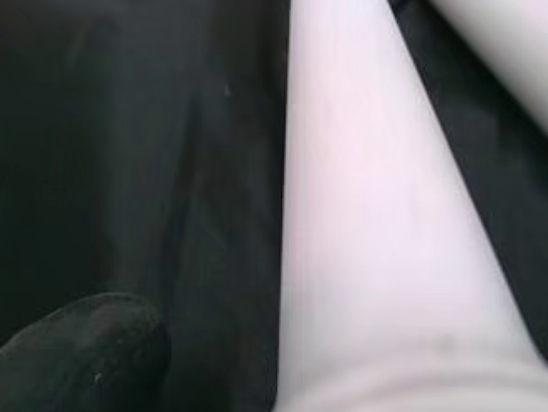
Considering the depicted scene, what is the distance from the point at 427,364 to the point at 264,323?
0.059 metres

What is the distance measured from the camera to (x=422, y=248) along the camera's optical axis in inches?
3.76

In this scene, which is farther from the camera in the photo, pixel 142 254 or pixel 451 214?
pixel 142 254

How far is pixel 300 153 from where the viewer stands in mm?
127

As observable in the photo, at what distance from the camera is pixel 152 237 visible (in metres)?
0.154

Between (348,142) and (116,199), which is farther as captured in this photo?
(116,199)

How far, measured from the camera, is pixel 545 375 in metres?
0.072

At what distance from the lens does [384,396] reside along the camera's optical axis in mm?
68

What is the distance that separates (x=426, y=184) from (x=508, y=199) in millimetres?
51

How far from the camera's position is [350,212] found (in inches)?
4.13

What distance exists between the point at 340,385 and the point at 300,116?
0.074 meters

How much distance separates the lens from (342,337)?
0.085 meters

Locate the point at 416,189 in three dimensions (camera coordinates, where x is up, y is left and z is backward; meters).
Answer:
(0.003, -0.022, -0.107)

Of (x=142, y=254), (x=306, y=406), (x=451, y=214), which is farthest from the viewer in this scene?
(x=142, y=254)

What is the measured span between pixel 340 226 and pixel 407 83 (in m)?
0.050

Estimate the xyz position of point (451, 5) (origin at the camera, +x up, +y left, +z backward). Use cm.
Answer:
(6.1, -5.4, -21.1)

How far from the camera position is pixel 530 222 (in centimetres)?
14.3

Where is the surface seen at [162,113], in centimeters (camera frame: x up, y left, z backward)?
(2.6, 3.2, -20.0)

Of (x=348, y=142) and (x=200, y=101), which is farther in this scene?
(x=200, y=101)

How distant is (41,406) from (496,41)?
5.95 inches

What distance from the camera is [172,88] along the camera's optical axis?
0.212m

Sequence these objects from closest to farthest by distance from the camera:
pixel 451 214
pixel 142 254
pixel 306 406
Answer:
1. pixel 306 406
2. pixel 451 214
3. pixel 142 254

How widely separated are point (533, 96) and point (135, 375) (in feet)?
0.385
